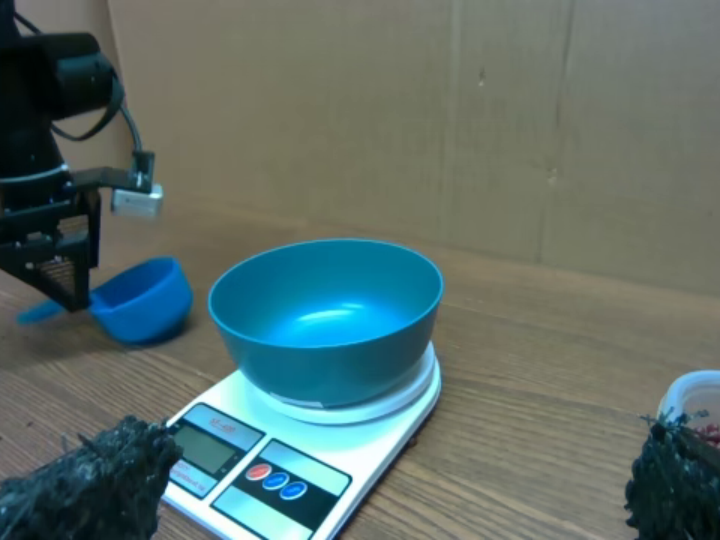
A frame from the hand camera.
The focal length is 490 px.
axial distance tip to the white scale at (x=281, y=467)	15.4 cm
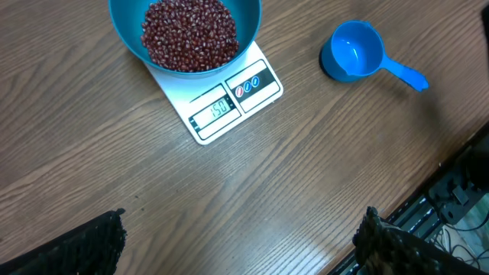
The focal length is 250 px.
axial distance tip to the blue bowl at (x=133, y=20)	26.9 cm
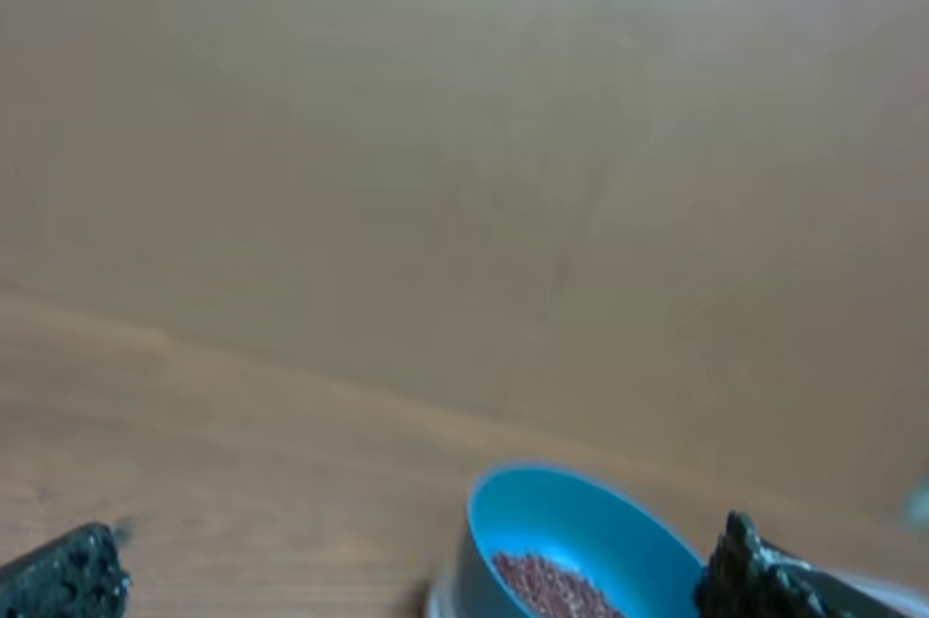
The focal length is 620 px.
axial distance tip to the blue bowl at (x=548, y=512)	27.2 cm
